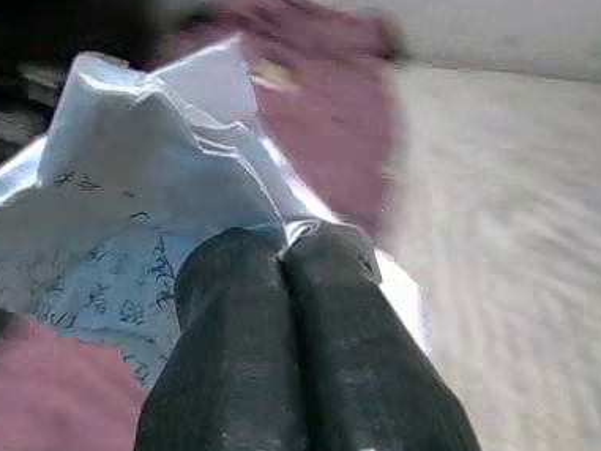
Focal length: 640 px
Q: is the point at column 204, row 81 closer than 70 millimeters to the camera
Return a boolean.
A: False
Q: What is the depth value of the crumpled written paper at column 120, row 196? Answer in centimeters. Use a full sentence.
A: Seen from the camera, the crumpled written paper at column 120, row 196 lies at a depth of 9.8 centimeters.
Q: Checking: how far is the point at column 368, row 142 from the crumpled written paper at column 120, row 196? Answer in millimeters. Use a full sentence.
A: The real-world distance between the point at column 368, row 142 and the crumpled written paper at column 120, row 196 is approximately 868 millimeters.
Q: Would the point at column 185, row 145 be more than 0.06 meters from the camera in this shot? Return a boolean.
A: True
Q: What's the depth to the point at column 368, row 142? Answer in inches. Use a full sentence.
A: Seen from the camera, the point at column 368, row 142 lies at a depth of 37.4 inches.
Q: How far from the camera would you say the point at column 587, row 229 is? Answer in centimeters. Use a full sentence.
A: The estimated depth of the point at column 587, row 229 from the camera is 85.5 centimeters.
